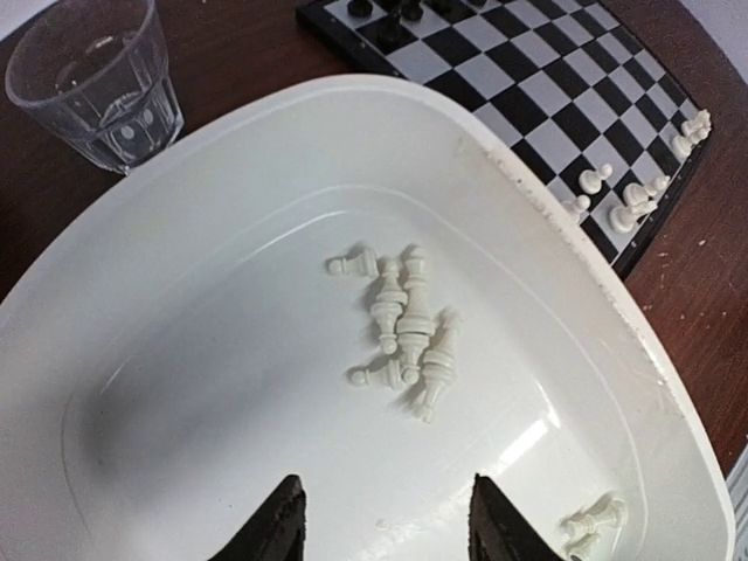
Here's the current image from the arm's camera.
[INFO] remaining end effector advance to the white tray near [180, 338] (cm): 9.3
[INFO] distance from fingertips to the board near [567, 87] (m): 0.282
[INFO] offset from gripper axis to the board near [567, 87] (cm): right: 12.9, up: 12.4
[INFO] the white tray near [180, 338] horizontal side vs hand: left
